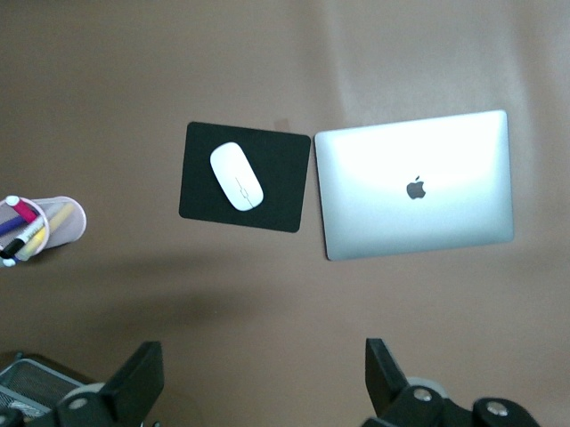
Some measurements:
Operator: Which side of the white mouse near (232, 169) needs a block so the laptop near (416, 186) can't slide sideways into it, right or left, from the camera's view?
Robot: right
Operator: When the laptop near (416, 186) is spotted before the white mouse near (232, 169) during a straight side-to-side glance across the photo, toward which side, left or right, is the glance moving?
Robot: left
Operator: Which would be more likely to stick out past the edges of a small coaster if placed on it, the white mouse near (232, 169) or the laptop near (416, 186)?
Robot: the laptop
